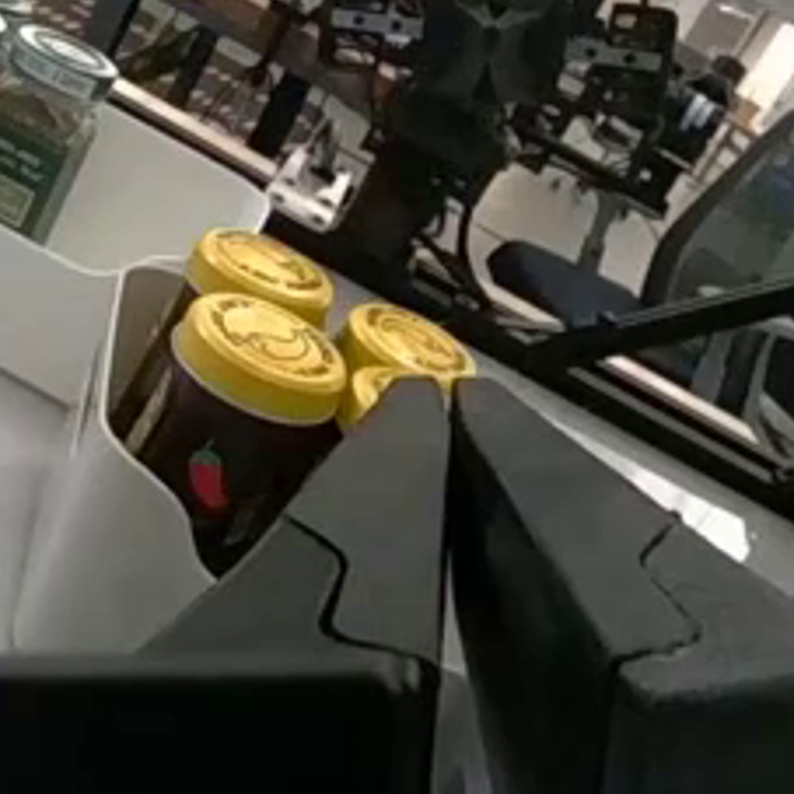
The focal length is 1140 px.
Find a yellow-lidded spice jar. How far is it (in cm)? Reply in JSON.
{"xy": [229, 438], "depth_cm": 29.5}
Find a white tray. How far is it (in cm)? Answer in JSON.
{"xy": [5, 295], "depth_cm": 43.6}
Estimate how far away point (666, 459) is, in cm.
77.5
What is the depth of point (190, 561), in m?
0.29
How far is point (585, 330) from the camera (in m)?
0.77
